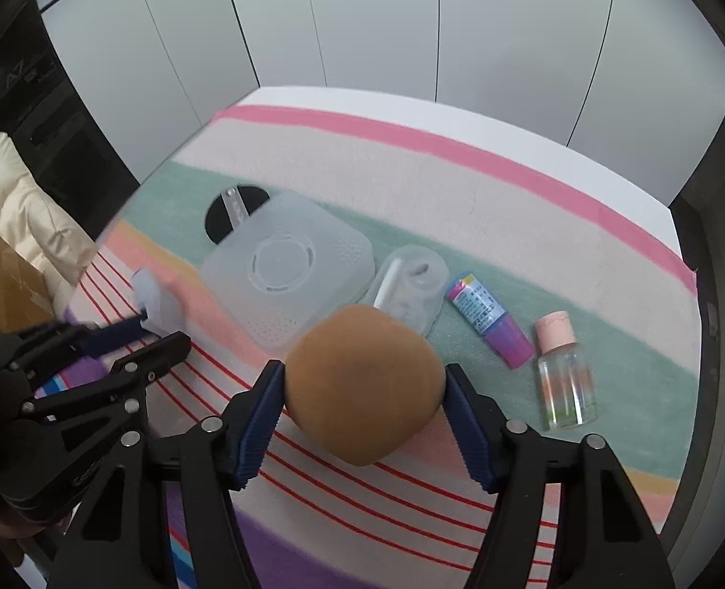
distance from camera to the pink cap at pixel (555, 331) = 125 mm
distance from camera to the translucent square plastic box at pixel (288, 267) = 149 mm
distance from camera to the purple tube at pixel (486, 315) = 137 mm
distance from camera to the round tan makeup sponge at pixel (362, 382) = 103 mm
